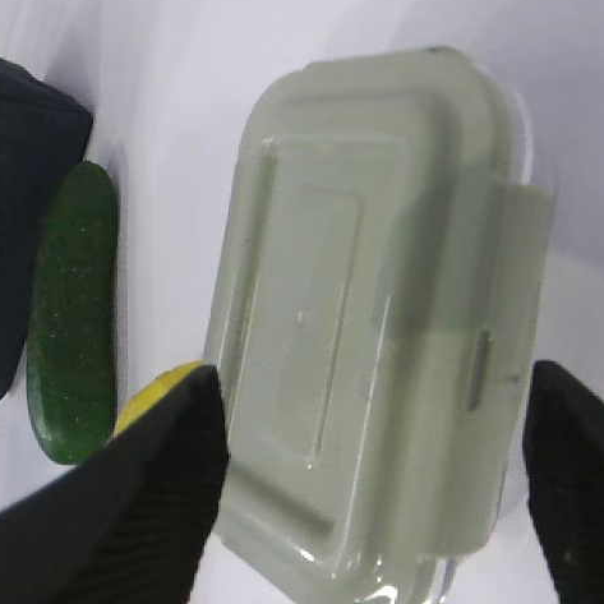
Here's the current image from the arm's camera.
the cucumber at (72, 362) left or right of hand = Left
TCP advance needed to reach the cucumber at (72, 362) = 0.20 meters
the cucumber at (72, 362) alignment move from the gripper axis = Left: 0.16 meters, down: 0.11 meters
